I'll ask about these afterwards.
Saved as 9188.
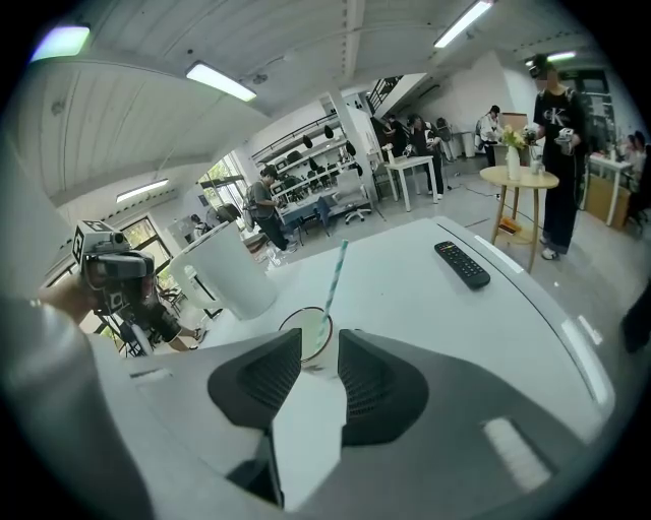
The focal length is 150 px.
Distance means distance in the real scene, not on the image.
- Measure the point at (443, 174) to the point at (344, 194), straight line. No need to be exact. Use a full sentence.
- Measured point to point, the point at (443, 174) and the point at (344, 194) are 2.9 metres apart.
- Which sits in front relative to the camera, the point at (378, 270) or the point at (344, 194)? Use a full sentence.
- Comparing how far the point at (378, 270) and the point at (344, 194) are from the camera, the nearer is the point at (378, 270).
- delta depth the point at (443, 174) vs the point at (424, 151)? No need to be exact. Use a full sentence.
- Subtracting the depth of the point at (424, 151) from that of the point at (443, 174) gives 1.0 metres.
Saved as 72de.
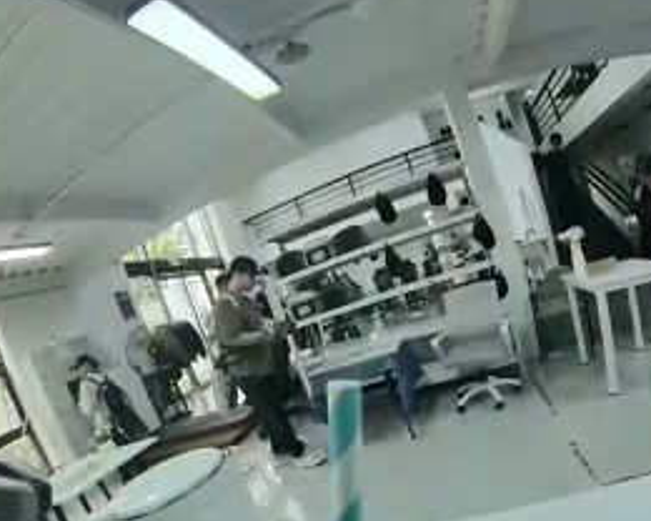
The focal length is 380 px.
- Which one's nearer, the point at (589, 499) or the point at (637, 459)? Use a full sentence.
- Checking the point at (589, 499) against the point at (637, 459), the one with less depth is the point at (589, 499).
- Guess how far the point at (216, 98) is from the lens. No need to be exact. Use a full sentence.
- As far as I can tell, the point at (216, 98) is 3.0 metres from the camera.
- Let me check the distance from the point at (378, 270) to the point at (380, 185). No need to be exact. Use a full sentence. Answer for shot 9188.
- A straight line from the point at (378, 270) to the point at (380, 185) would be 3.6 metres long.
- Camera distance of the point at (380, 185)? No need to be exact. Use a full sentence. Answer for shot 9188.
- The estimated depth of the point at (380, 185) from the camera is 3.3 metres.
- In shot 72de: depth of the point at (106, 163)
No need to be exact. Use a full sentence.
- The point at (106, 163) is at a depth of 3.2 metres.
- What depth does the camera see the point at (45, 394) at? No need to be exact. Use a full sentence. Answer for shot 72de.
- Seen from the camera, the point at (45, 394) lies at a depth of 3.8 metres.
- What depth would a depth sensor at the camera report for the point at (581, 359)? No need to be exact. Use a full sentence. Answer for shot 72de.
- Looking through the camera, the point at (581, 359) is about 2.6 metres away.
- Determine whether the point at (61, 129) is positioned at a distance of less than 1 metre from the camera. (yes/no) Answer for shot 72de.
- No.
